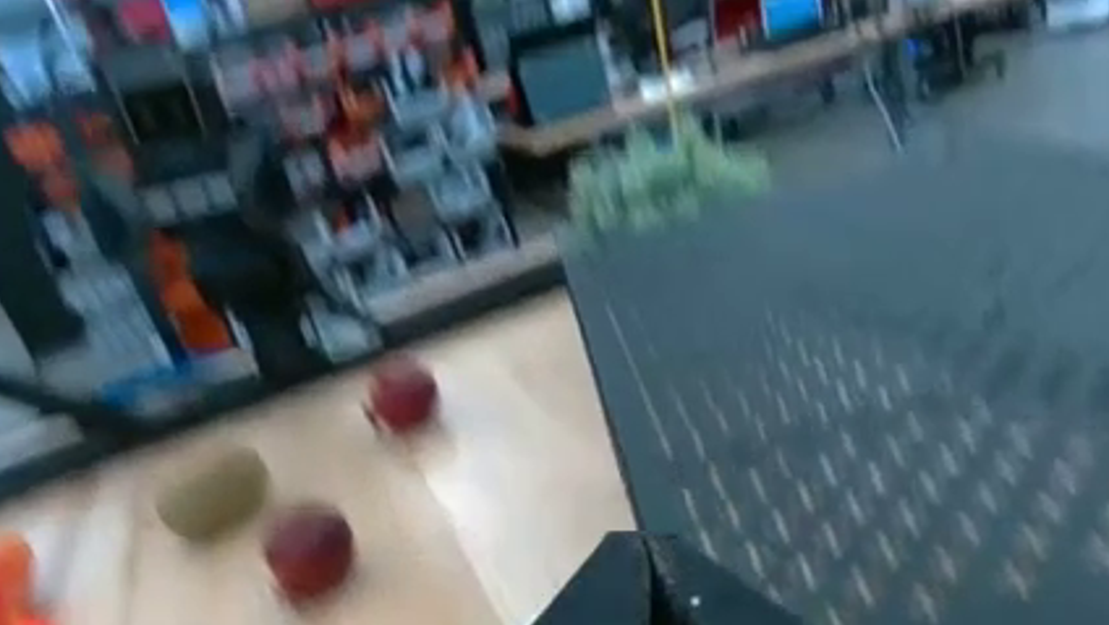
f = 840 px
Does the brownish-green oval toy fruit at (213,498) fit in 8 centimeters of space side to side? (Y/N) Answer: Y
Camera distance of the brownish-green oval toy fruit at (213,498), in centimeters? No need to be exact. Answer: Roughly 53 centimeters
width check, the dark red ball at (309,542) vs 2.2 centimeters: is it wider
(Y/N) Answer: Y
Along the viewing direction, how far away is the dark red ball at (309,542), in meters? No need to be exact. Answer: Roughly 0.44 meters
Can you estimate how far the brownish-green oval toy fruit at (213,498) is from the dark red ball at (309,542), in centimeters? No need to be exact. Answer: Roughly 13 centimeters
